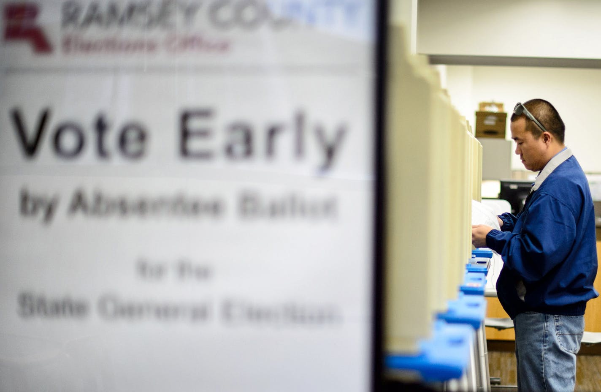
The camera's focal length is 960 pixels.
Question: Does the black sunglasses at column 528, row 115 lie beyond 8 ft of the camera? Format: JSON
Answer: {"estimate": true}

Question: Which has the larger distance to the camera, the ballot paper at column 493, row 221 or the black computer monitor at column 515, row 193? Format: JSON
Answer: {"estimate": "black computer monitor"}

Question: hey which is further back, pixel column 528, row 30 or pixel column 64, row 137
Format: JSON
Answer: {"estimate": "pixel column 528, row 30"}

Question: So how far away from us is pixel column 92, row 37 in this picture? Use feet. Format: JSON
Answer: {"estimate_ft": 6.2}

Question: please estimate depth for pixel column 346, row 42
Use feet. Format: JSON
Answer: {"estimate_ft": 6.1}

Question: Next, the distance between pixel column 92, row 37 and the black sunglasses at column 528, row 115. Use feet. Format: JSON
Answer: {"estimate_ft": 5.1}

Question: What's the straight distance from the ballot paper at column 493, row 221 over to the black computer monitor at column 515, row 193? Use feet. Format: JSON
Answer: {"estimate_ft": 5.6}

